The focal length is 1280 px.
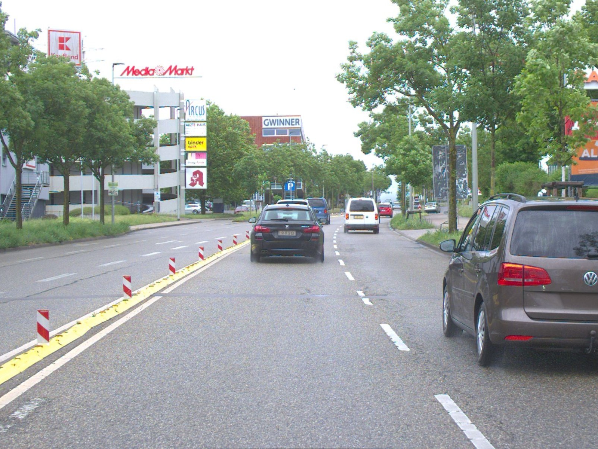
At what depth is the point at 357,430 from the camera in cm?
855

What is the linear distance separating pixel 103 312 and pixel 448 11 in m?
28.9

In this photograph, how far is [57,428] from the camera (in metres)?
8.63

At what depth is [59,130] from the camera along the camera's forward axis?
58545mm

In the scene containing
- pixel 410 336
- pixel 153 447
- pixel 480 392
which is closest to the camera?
pixel 153 447

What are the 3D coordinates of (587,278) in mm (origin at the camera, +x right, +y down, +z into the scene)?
(2424, 454, 10759)

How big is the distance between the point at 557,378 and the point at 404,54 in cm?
3385

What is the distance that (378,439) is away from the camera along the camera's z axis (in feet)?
26.9

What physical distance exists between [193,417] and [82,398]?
56.1 inches

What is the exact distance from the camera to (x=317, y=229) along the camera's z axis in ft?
101

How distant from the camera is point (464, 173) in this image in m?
45.4

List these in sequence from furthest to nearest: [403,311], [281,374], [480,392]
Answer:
[403,311]
[281,374]
[480,392]

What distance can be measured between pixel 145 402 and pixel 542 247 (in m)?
4.55

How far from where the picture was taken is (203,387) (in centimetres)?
1041

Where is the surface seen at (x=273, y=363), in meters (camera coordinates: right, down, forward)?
(-0.24, 1.27, 11.82)

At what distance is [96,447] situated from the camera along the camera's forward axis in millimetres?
7909

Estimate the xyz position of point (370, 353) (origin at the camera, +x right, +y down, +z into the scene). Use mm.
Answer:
(726, 1295, 13028)

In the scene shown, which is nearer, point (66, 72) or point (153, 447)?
point (153, 447)

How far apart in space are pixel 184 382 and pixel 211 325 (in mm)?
4861

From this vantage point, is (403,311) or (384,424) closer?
(384,424)

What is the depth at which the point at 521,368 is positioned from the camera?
10.9 meters

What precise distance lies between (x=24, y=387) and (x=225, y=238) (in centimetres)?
2632

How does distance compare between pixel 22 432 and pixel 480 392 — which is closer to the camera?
pixel 22 432
